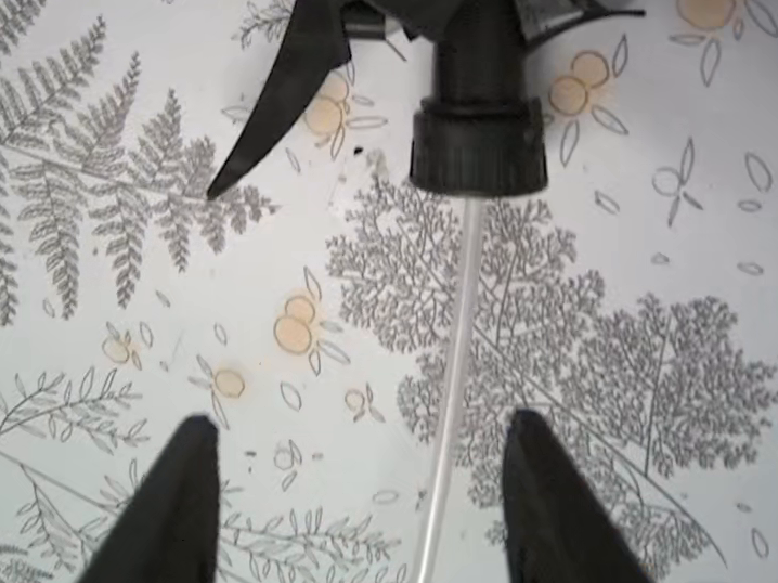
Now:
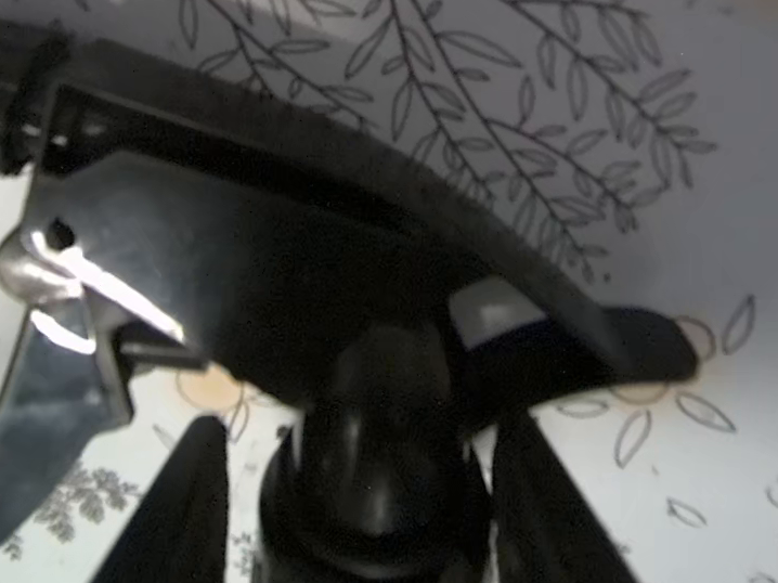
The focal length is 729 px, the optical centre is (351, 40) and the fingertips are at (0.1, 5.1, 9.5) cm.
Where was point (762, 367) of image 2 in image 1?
[636, 85]
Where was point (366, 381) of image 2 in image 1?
[467, 22]
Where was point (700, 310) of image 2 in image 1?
[598, 46]
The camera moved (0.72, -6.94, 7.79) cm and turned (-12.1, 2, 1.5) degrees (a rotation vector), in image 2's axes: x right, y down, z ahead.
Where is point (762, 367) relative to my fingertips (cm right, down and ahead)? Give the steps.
In image 1: (636, 85)
Lens distortion: small
Without the rotation = (636, 85) rotated by (12.1, -2, -1.5) degrees = (609, -77)
Shift in y = -77 - 367 = -444 px
Pixels from centre = -77 - 40 = -117 px
Depth = (focal length * move down - pixels from centre * move ahead) / shift = (729 * (-6.94) - (-117) * 7.79) / (-444) = (-5059.26 - (-911.43)) / (-444) = -4147.83 / (-444) = 9.3 cm
Right of the camera: about 5.3 cm
Down from the camera: about 3.9 cm
From the fingertips = (right, down, depth) - fingertips = (5.3, 3.9, 9.3) - (0.1, 5.1, 9.5) = (5.2, -1.2, -0.2) cm
Is that point where the fingertips would close? no
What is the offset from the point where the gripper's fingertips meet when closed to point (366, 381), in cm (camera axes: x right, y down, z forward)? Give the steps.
In image 1: (467, 22)
Lens distortion: small
Without the rotation = (467, 22) rotated by (12.1, -2, -1.5) degrees = (441, -138)
Shift in y = -138 - 381 = -519 px
Pixels from centre = -138 - 40 = -178 px
Depth = (focal length * move down - pixels from centre * move ahead) / shift = (729 * (-6.94) - (-178) * 7.79) / (-519) = (-5059.26 - (-1386.62)) / (-519) = -3672.64 / (-519) = 7.1 cm
Right of the camera: about 0.1 cm
Down from the camera: about 3.1 cm
From the fingertips = (right, down, depth) - fingertips = (0.1, 3.1, 7.1) - (0.1, 5.1, 9.5) = (0.0, -2.0, -2.4) cm
Is that point where the fingertips would close? no
